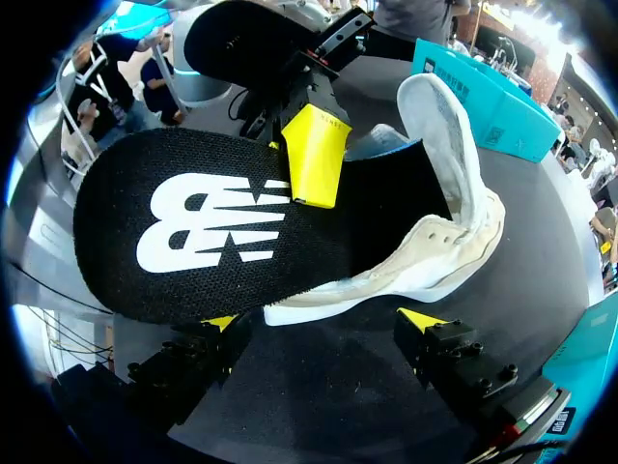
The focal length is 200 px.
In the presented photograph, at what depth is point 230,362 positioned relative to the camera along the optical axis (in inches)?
3.03

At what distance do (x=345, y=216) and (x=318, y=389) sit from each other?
0.16 metres

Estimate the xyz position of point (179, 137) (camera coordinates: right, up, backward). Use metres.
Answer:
(-0.045, 0.031, -0.046)

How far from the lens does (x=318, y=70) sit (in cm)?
8.2

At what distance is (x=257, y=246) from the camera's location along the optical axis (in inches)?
2.46

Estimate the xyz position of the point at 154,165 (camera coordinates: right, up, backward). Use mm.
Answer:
(-49, 21, -41)

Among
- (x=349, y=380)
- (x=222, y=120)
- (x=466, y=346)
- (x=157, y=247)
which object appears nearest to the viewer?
(x=157, y=247)

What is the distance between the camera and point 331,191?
0.262 feet

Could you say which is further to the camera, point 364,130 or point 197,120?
point 197,120

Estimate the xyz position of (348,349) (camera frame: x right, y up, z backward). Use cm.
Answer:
(2.3, -10.1, -16.4)

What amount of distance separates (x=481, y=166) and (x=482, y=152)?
0.179 ft

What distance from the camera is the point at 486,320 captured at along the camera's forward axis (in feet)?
0.53

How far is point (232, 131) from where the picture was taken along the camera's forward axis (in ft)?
1.02

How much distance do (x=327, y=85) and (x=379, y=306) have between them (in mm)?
180

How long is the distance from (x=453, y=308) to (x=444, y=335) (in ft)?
0.44

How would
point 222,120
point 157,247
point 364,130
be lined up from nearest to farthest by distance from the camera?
point 157,247 < point 364,130 < point 222,120

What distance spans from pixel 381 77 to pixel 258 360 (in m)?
0.65

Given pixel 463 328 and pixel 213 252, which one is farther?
pixel 463 328

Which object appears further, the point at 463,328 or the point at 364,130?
the point at 364,130

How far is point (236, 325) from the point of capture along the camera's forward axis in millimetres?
85

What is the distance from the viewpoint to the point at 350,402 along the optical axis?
14.0 centimetres

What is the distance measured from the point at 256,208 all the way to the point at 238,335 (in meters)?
0.07

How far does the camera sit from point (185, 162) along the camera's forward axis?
48 millimetres
